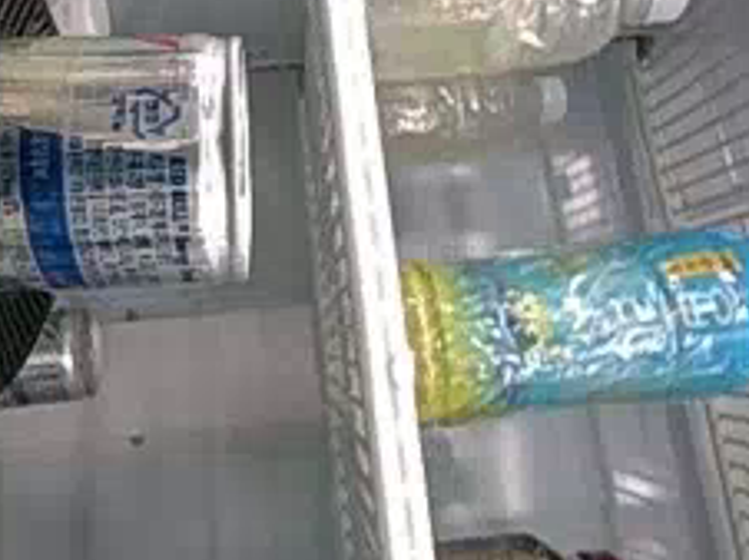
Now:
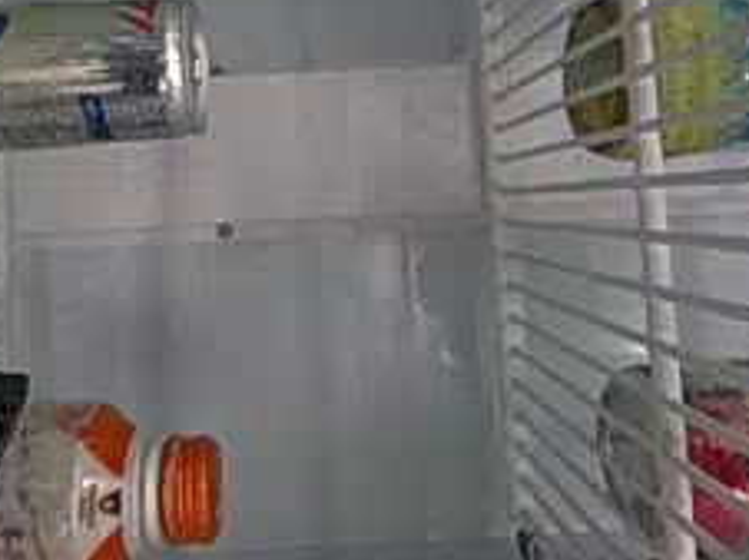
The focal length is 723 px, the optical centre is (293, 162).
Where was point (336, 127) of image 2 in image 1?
[218, 357]
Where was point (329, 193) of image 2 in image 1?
[214, 408]
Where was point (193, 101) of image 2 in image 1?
[89, 372]
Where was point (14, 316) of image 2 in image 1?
out of view
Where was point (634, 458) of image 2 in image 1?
out of view
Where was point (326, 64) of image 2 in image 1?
[211, 307]
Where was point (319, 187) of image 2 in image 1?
[206, 403]
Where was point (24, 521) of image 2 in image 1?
out of view
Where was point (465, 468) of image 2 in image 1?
out of view
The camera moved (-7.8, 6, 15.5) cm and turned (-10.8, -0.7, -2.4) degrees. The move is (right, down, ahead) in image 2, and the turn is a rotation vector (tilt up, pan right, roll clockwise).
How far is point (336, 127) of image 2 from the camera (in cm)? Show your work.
Same point in image 1: (218, 357)
Lens distortion: small
Corrected for the turn = (218, 357) rotated by (10.8, 0.7, 2.4) degrees = (224, 213)
Shift in x = 224 - 336 = -112 px
Pixels from centre = 224 - 293 = -69 px
Depth = (focal length * move right - pixels from centre * move ahead) / shift = (723 * (-7.8) - (-69) * 15.5) / (-112) = (-5639.4 - (-1069.5)) / (-112) = -4569.9 / (-112) = 40.8 cm
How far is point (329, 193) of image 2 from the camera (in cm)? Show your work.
Same point in image 1: (214, 408)
Lens distortion: small
Corrected for the turn = (214, 408) rotated by (10.8, 0.7, 2.4) degrees = (219, 260)
Shift in x = 219 - 329 = -110 px
Pixels from centre = 219 - 293 = -74 px
Depth = (focal length * move right - pixels from centre * move ahead) / shift = (723 * (-7.8) - (-74) * 15.5) / (-110) = (-5639.4 - (-1147)) / (-110) = -4492.4 / (-110) = 40.8 cm
